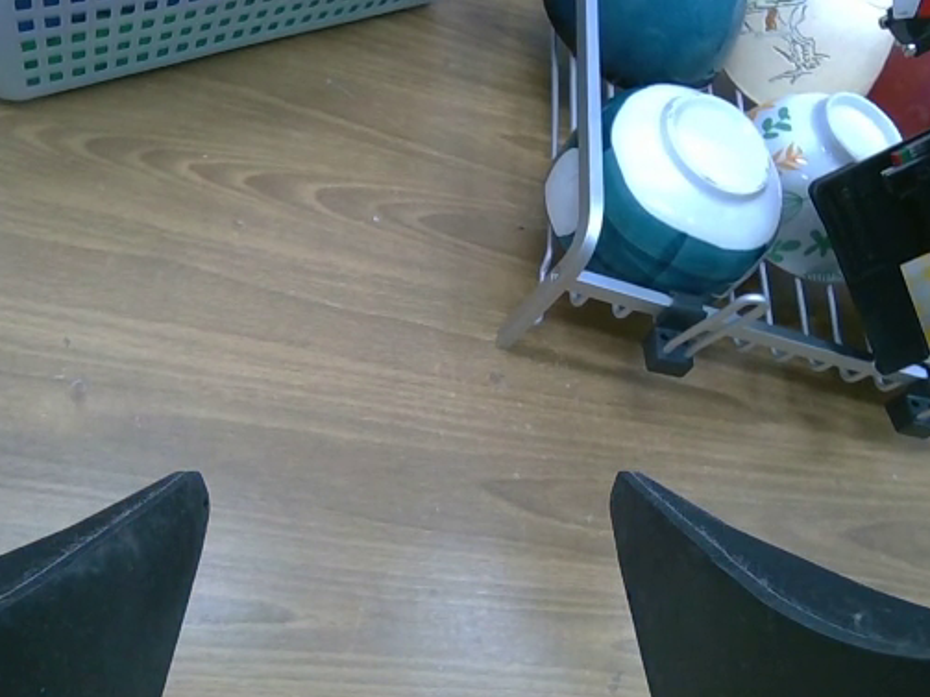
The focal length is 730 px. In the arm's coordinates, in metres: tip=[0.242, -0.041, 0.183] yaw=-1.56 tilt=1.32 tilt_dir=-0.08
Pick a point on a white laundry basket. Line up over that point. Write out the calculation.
White laundry basket: pixel (39, 21)
Where the gripper would land: (295, 615)
Gap right in the image ~ -0.131 m
Gap up in the image ~ 0.218 m
Image right, in the arm's axes = (cos(yaw), sin(yaw)) = (cos(-1.56), sin(-1.56)) = (0.011, -1.000)
Image up, in the arm's axes = (-sin(yaw), cos(yaw)) = (1.000, 0.011)
Move = gap right * image right + gap up * image up = -0.131 * (0.011, -1.000) + 0.218 * (1.000, 0.011) = (0.217, 0.133) m
Target = tip + move = (0.242, -0.041) + (0.217, 0.133) = (0.459, 0.092) m
Length of the move = sqrt(0.217**2 + 0.133**2) = 0.255 m
Already lined up (within 0.02 m)? 0.255 >= 0.02, so no
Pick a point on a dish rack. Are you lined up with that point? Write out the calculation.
Dish rack: pixel (779, 331)
Where the gripper would land: (295, 615)
Gap right in the image ~ 0.212 m
Gap up in the image ~ 0.130 m
Image right, in the arm's axes = (cos(yaw), sin(yaw)) = (cos(-1.56), sin(-1.56)) = (0.011, -1.000)
Image up, in the arm's axes = (-sin(yaw), cos(yaw)) = (1.000, 0.011)
Move = gap right * image right + gap up * image up = 0.212 * (0.011, -1.000) + 0.130 * (1.000, 0.011) = (0.132, -0.211) m
Target = tip + move = (0.242, -0.041) + (0.132, -0.211) = (0.374, -0.252) m
Length of the move = sqrt(0.132**2 + (-0.211)**2) = 0.249 m
Lined up (within 0.02 m)? 0.249 >= 0.02, so no
